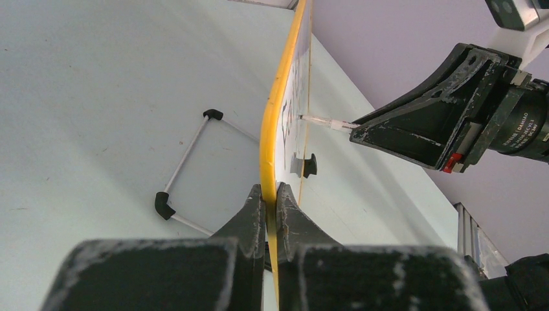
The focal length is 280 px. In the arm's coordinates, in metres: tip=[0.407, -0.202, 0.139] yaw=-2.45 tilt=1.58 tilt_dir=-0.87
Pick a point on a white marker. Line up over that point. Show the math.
White marker: at (344, 126)
Going straight down, the gripper lands at: (179, 267)
Gap right in the image: about 0.093 m
Gap up in the image: about 0.117 m
Image right, in the arm's axes = (cos(yaw), sin(yaw)) = (cos(-2.45), sin(-2.45)) = (-0.770, -0.638)
Image up, in the arm's axes = (-sin(yaw), cos(yaw)) = (0.638, -0.770)
Move = gap right * image right + gap up * image up = 0.093 * (-0.770, -0.638) + 0.117 * (0.638, -0.770) = (0.003, -0.149) m
Target = tip + move = (0.407, -0.202) + (0.003, -0.149) = (0.410, -0.351) m
Distance to move = sqrt(0.003^2 + (-0.149)^2) = 0.149 m
Lined up before moving (within 0.02 m)? 0.149 >= 0.02, so no
